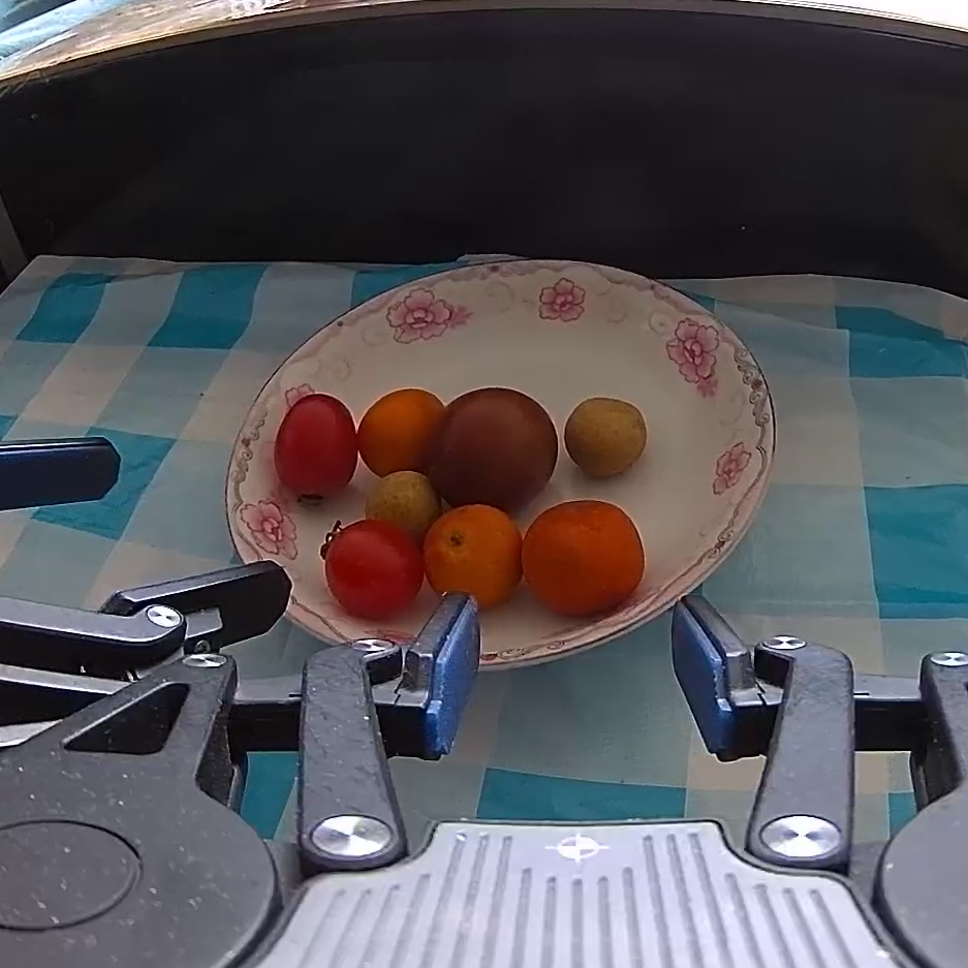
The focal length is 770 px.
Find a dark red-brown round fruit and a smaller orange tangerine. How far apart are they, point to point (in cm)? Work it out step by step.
Dark red-brown round fruit: pixel (495, 440), depth ~ 22.3 cm
Smaller orange tangerine: pixel (472, 548), depth ~ 20.6 cm
Gap across the image ~ 2.9 cm
Depth gap = 22.3 - 20.6 = 1.7 cm
Distance = sqrt(gap across the image**2 + depth gap**2) = sqrt(2.9**2 + 1.7**2) = 3.4 cm
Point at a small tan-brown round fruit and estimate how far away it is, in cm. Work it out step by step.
Pixel: (604, 436)
Opposite edges: (605, 398), (605, 477)
Apparent size = 477 - 398 = 79 px
Actual size ~ 2.5 cm
Distance = focal length * actual size / apparent size = 770 * 2.5 / 79 = 24.4 cm
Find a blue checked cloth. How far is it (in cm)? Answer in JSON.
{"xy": [908, 529], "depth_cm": 23.3}
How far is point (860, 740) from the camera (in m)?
0.09
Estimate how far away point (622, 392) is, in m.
0.28
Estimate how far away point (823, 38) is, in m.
0.24
